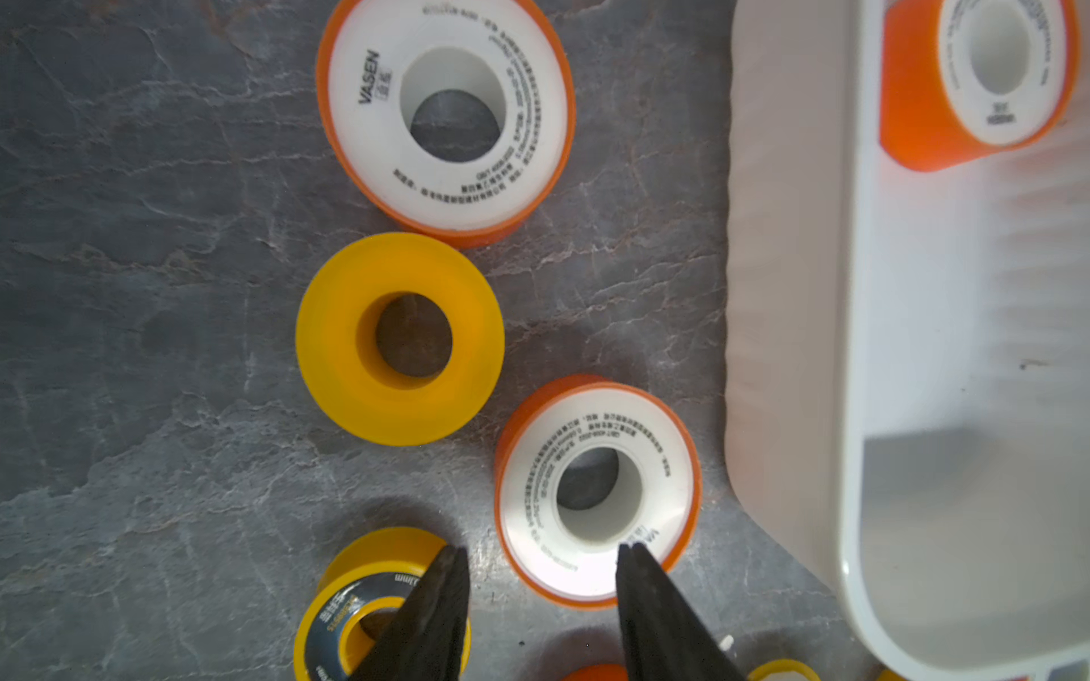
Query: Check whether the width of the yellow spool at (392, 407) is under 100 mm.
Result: yep
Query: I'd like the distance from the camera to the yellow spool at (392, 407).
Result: From the lens, the yellow spool at (392, 407) is about 111 mm away.
